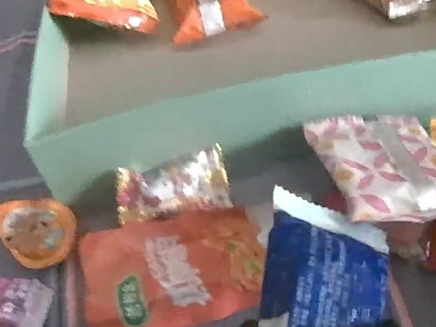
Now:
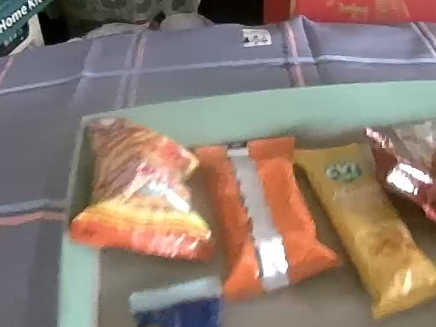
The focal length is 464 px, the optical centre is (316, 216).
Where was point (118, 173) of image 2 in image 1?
out of view
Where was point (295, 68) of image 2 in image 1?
out of view
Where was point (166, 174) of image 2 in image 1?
out of view
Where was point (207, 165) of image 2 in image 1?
out of view
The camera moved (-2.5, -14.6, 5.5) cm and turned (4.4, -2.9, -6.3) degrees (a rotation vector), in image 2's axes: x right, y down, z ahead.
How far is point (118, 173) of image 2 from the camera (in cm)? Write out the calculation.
Same point in image 1: out of view, so can't triangulate
Depth ≈ 23.1 cm
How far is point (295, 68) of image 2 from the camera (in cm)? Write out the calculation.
Same point in image 1: out of view, so can't triangulate
Depth ≈ 41.0 cm
